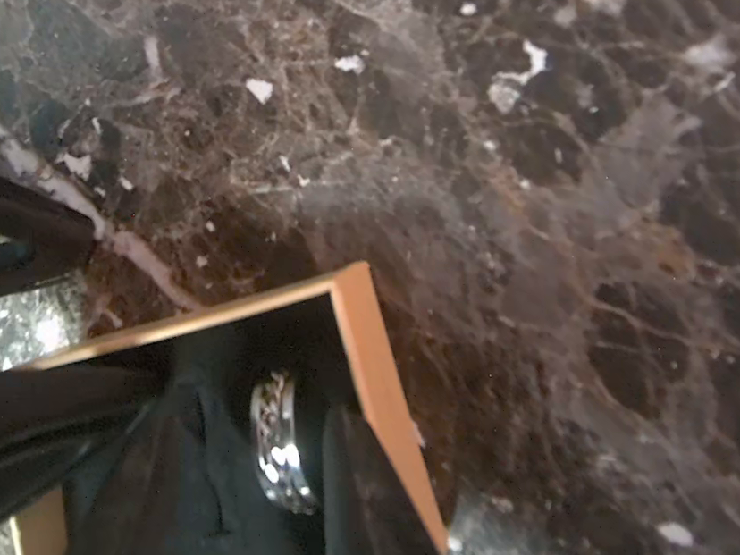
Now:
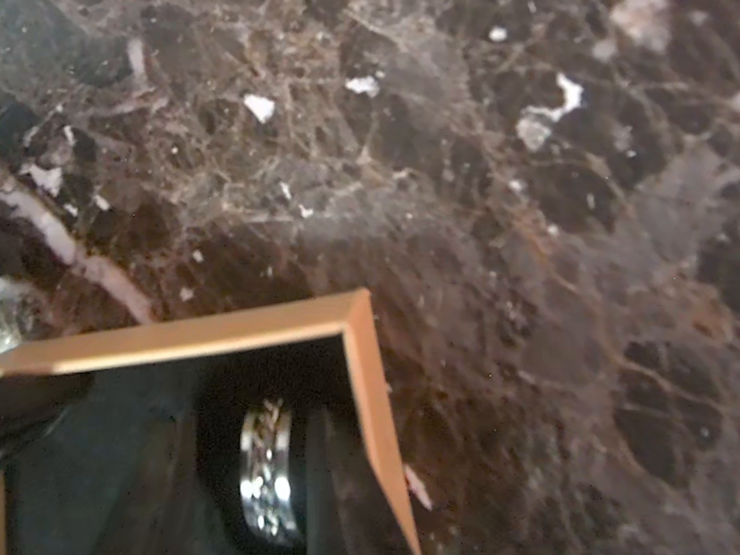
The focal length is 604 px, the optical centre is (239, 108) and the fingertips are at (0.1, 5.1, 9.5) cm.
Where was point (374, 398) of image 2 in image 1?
[367, 354]
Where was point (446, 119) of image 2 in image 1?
[424, 89]
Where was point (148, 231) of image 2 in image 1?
[167, 206]
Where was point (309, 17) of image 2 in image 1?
[300, 6]
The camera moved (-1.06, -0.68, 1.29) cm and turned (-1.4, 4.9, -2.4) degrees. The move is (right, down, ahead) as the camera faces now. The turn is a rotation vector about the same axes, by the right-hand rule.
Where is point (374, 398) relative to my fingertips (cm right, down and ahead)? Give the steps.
Same point in image 1: (367, 354)
Lens distortion: small
Without the rotation = (367, 354) rotated by (1.4, -4.9, 2.4) degrees = (303, 338)
Parallax in x = 303 - 374 = -71 px
Pixels from centre = 303 - 239 = 64 px
Depth = (focal length · move right - pixels from centre · move ahead) / parallax = (604 · (-1.06) - 64 · 1.29) / (-71) = (-640.24 - 82.56) / (-71) = -722.8 / (-71) = 10.2 cm
Right of the camera ≈ 2.3 cm
Down from the camera ≈ 4.6 cm
From the fingertips = (right, down, depth) - fingertips = (2.3, 4.6, 10.2) - (0.1, 5.1, 9.5) = (2.2, -0.5, 0.7) cm
Between the fingers? maybe
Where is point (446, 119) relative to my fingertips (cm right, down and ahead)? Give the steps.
Same point in image 1: (424, 89)
Lens distortion: small
Without the rotation = (424, 89) rotated by (1.4, -4.9, 2.4) degrees = (370, 81)
Parallax in x = 370 - 446 = -76 px
Pixels from centre = 370 - 239 = 131 px
Depth = (focal length · move right - pixels from centre · move ahead) / parallax = (604 · (-1.06) - 131 · 1.29) / (-76) = (-640.24 - 168.99) / (-76) = -809.23 / (-76) = 10.6 cm
Right of the camera = (x - centre x) · depth / focal length = (446 - 239) · 10.6 / 604 = 3.6 cm
Down from the camera = (y - centre y) · depth / focal length = (119 - 108) · 10.6 / 604 = 0.2 cm
From the fingertips = (right, down, depth) - fingertips = (3.6, 0.2, 10.6) - (0.1, 5.1, 9.5) = (3.5, -4.9, 1.1) cm
Between the fingers? no
